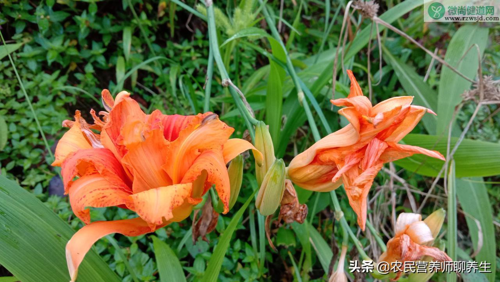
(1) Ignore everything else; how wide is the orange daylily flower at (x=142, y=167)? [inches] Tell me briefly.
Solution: Best guess: 4.6in.
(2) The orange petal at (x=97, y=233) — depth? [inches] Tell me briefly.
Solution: About 8.7in.
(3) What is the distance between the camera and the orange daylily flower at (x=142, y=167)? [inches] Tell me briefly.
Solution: It's 9.2in away.
